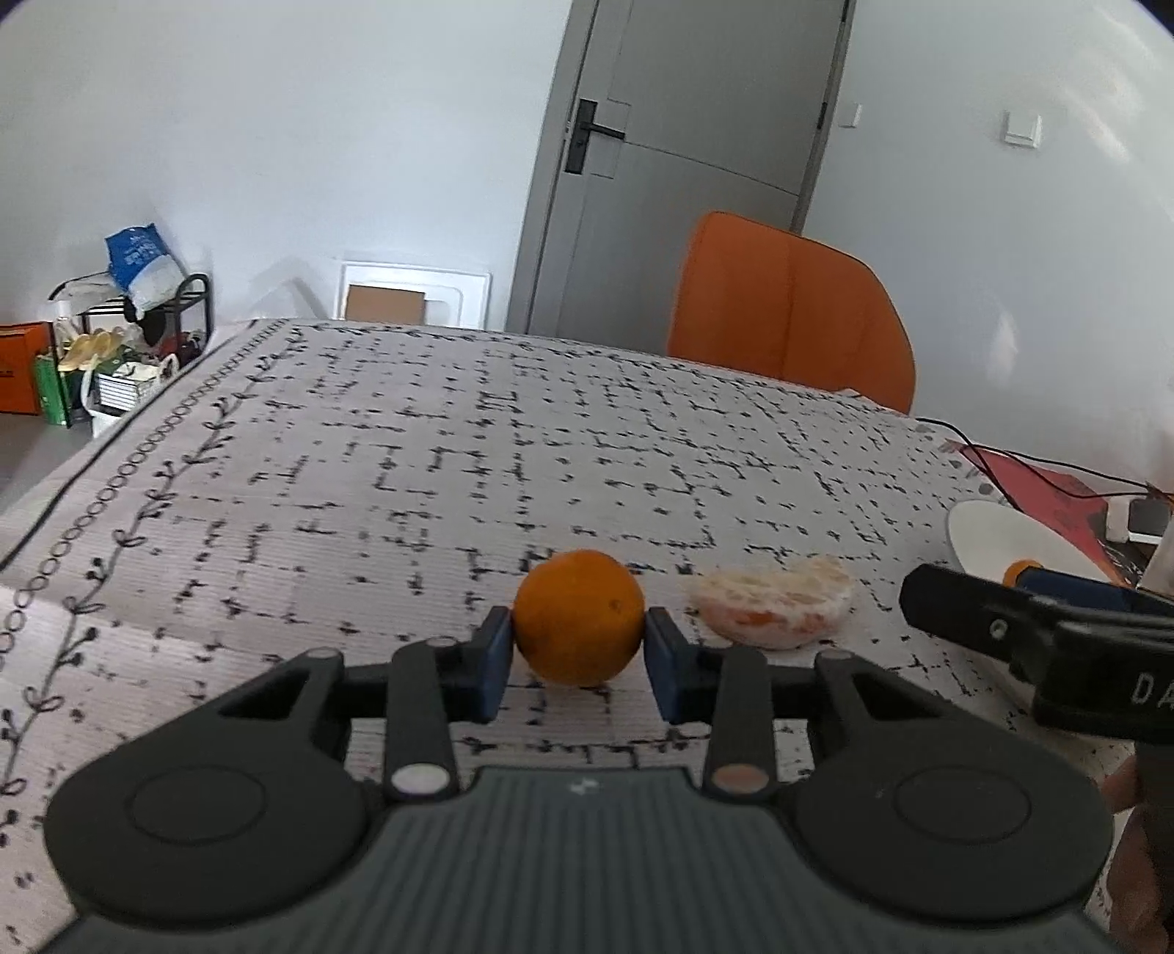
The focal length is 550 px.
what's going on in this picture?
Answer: a gripper is holding a small round orange fruit over a table with a patterned cloth, with a peeled piece of citrus just behind it.
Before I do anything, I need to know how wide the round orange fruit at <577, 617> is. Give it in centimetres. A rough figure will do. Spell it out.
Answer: four centimetres
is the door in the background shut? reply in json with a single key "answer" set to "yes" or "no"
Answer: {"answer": "yes"}
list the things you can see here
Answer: a gripper, a round orange fruit, a peeled citrus piece, a white plate, a patterned tablecloth, an orange chair, a grey door and a cluttered rack.
